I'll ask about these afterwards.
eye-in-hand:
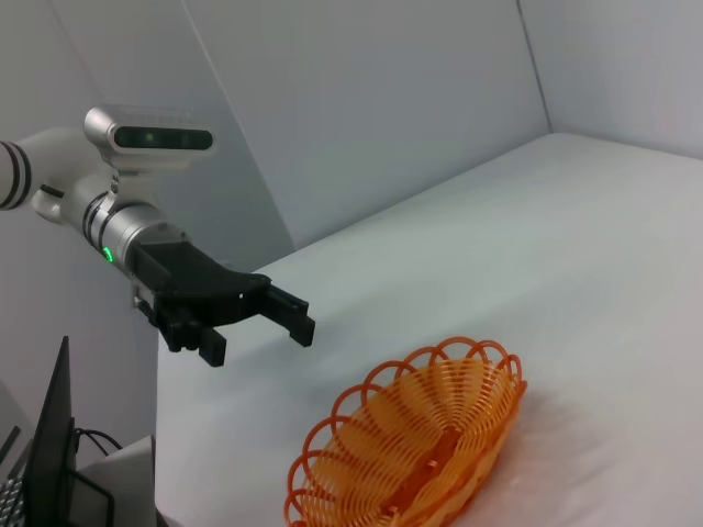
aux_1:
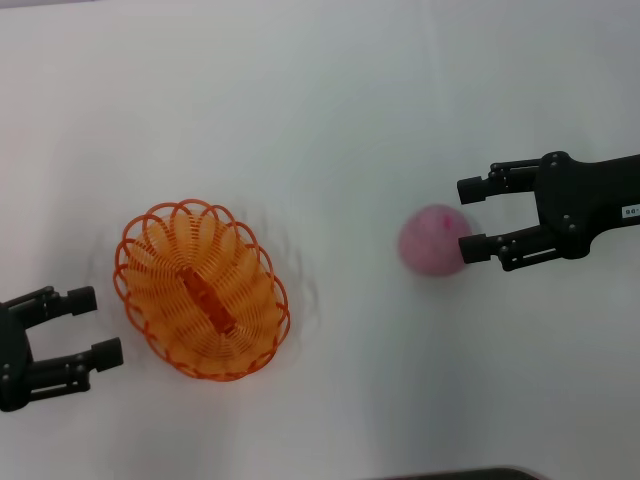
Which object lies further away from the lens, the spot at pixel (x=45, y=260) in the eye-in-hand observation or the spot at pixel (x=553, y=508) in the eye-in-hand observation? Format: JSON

{"estimate": "spot at pixel (x=45, y=260) in the eye-in-hand observation"}

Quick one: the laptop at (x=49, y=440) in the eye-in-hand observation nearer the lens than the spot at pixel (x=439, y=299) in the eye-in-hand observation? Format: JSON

{"estimate": false}

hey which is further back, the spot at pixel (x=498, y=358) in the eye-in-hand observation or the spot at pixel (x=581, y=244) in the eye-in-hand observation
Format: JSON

{"estimate": "spot at pixel (x=581, y=244) in the eye-in-hand observation"}

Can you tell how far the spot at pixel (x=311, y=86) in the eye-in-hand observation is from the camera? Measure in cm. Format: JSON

{"estimate_cm": 84.7}

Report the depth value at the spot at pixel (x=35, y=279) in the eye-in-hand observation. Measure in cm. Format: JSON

{"estimate_cm": 122.7}

